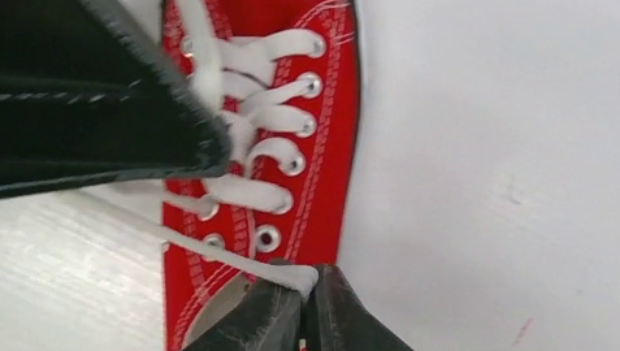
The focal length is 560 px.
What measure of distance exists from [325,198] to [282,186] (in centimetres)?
1.8

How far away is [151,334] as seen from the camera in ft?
0.862

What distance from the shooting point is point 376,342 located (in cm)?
8.8

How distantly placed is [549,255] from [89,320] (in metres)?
0.227

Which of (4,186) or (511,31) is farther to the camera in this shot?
(511,31)

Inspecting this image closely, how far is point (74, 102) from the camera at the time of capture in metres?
0.137

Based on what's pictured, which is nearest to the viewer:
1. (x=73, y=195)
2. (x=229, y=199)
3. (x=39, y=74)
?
(x=39, y=74)

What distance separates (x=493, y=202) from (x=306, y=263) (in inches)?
4.32

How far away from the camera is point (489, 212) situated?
27.6 cm

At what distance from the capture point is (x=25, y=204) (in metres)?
0.256

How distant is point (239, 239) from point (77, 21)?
0.349 ft

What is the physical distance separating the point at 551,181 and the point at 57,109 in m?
0.231

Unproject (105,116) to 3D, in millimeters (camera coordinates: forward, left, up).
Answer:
(143, 52, 15)

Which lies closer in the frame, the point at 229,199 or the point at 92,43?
the point at 92,43

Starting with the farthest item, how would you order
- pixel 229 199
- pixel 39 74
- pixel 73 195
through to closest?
1. pixel 73 195
2. pixel 229 199
3. pixel 39 74

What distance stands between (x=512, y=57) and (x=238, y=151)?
5.87 inches

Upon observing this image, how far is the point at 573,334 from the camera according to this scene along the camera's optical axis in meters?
0.282

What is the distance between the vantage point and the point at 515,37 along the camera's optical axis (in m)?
0.274

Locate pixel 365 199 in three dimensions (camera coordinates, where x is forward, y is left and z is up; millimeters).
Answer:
(270, -27, -12)

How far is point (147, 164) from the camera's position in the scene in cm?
15.5

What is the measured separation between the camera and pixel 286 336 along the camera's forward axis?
0.097 metres

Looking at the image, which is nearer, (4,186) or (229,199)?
(4,186)

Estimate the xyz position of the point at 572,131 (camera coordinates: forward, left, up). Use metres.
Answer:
(0.278, -0.130, 0.021)
